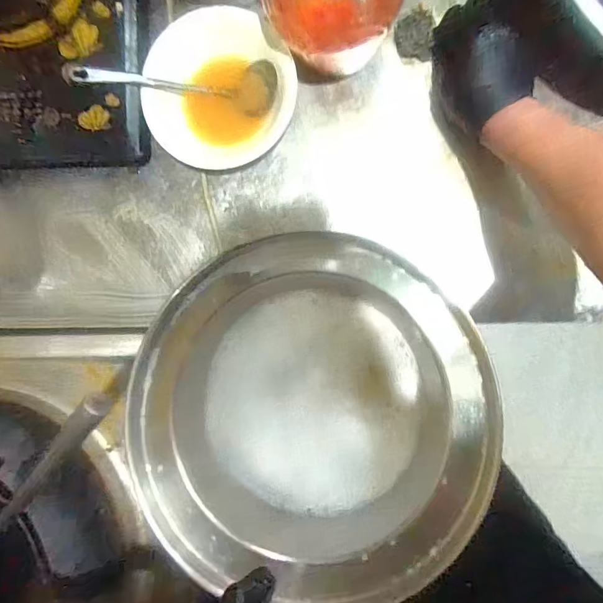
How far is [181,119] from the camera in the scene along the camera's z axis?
1.644ft

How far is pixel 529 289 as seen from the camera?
19.53 inches

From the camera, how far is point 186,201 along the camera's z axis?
527 mm

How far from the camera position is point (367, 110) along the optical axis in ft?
1.671

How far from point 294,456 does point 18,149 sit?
0.476m

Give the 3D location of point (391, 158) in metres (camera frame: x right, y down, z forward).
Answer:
(0.107, -0.169, 0.516)

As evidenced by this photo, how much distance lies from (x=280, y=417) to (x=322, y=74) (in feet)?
1.268

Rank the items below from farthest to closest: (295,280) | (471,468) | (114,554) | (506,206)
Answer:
1. (114,554)
2. (506,206)
3. (295,280)
4. (471,468)

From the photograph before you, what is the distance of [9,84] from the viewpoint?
48.1cm

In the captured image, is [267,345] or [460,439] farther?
[267,345]

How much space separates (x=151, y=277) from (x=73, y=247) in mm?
112

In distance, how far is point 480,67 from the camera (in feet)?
1.416

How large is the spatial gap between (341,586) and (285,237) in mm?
290

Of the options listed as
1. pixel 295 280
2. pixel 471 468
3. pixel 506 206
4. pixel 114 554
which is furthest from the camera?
pixel 114 554

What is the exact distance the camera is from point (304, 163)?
518mm

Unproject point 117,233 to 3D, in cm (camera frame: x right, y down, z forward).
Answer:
(-23.0, -8.5, 54.4)

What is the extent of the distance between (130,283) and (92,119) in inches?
7.65

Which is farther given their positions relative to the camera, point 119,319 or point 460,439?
point 119,319

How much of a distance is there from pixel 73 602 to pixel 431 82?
2.447ft

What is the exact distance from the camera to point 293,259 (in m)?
0.414

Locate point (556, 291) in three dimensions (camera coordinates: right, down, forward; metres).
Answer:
(0.284, -0.011, 0.485)

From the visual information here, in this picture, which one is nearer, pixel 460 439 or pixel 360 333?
pixel 460 439

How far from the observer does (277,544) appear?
42.7cm
